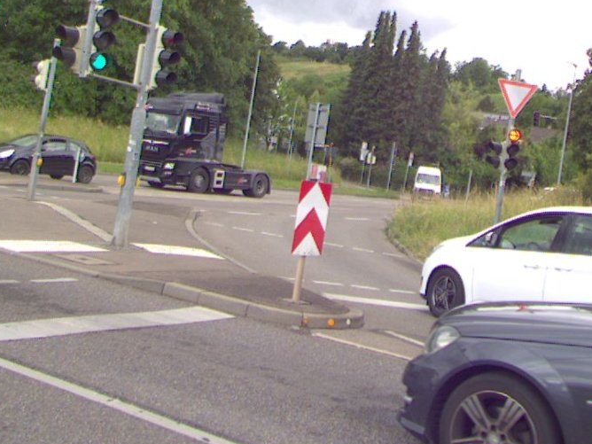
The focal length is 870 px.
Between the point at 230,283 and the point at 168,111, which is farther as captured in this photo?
the point at 168,111

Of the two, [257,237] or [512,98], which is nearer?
[512,98]

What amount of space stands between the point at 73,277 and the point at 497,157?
7204 cm

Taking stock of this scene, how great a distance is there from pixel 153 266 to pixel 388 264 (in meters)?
7.78

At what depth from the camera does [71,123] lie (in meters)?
51.2

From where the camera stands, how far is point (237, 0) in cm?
6339

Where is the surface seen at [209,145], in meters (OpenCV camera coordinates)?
(-3.29, -2.86, 34.04)

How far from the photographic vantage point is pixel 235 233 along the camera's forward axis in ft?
61.6

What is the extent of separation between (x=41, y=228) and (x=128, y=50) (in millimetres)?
43302

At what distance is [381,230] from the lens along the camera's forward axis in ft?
85.1

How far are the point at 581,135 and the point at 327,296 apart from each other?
37273 millimetres

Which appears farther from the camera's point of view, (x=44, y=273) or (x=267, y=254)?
(x=267, y=254)

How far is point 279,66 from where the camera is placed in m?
72.6

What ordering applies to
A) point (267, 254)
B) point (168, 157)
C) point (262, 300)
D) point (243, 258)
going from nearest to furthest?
point (262, 300)
point (243, 258)
point (267, 254)
point (168, 157)

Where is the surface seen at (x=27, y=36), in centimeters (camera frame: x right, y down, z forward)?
(-1677, -1125, 5586)

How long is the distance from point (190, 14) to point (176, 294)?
2046 inches

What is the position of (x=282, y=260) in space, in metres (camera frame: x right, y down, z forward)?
(-0.21, 0.62, 14.81)

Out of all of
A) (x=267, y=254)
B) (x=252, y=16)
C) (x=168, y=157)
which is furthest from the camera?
(x=252, y=16)

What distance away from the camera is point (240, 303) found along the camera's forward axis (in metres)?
8.76

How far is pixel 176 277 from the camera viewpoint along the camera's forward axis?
1010cm

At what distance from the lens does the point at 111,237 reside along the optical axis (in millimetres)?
13948

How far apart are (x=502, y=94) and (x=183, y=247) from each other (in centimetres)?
738

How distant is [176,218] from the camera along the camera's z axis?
64.2 feet
